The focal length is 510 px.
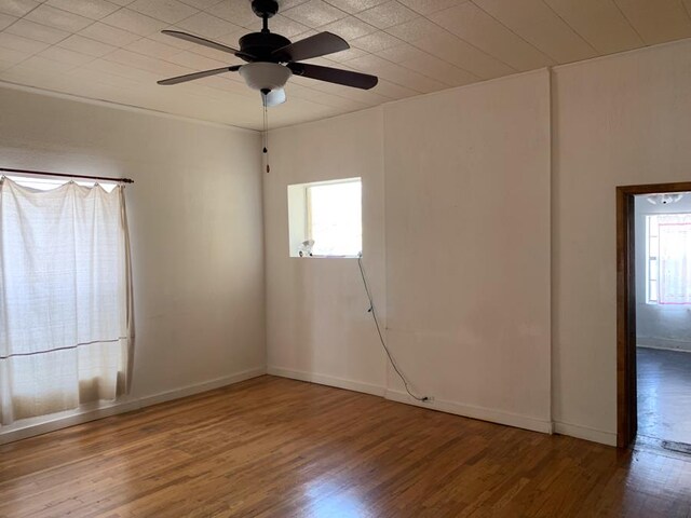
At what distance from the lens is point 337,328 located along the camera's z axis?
532 cm

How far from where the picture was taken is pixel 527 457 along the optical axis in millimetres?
3490

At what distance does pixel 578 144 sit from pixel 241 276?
3.65 m

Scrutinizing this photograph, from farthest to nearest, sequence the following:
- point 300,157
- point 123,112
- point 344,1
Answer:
1. point 300,157
2. point 123,112
3. point 344,1

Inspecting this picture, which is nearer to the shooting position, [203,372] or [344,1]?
[344,1]

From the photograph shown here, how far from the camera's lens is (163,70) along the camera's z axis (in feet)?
12.1

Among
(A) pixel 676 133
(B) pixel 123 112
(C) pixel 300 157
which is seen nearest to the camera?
(A) pixel 676 133

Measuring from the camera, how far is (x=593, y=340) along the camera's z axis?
12.2 feet

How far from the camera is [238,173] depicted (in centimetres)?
567

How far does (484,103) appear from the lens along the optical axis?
4.16 metres

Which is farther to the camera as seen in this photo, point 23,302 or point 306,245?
point 306,245

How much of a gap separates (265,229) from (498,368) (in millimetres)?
3094

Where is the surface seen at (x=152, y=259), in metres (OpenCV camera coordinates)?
(-1.85, 0.01, 4.89)

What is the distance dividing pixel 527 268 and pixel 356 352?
6.47 ft

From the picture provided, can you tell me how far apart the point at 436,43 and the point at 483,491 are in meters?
2.79

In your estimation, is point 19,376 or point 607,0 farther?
point 19,376

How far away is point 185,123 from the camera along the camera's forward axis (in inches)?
203

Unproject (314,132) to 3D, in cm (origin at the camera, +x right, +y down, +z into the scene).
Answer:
(-33, -135, 542)

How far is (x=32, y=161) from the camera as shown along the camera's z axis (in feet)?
13.3

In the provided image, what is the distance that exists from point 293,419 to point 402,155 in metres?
2.55

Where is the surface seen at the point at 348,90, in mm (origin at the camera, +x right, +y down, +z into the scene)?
(23, -1427, 4293)

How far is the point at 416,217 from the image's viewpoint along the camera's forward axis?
15.2 ft

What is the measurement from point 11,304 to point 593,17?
4474 mm
